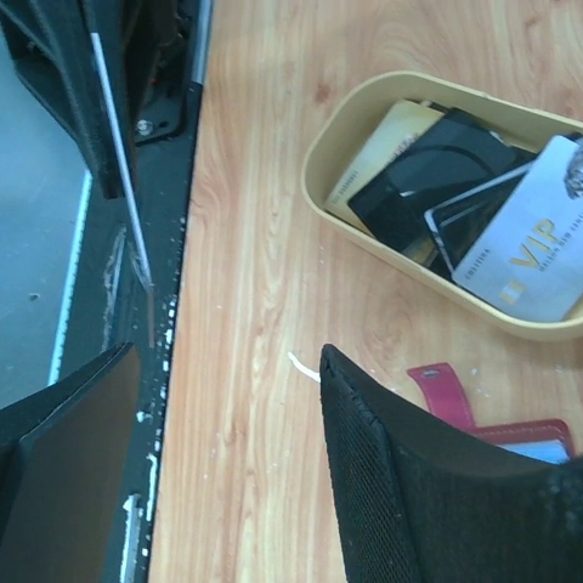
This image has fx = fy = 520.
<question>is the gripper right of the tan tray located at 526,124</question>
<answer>nope</answer>
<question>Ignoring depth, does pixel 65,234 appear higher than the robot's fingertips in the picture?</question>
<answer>Yep.</answer>
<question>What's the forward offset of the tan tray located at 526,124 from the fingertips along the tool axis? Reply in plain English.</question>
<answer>Depth-wise, along the approach, the tan tray located at 526,124 lies in front of the fingers by 0.164 metres.</answer>
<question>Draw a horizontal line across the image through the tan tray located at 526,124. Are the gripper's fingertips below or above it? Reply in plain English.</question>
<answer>The gripper's fingertips appear below the tan tray located at 526,124 in the image.</answer>
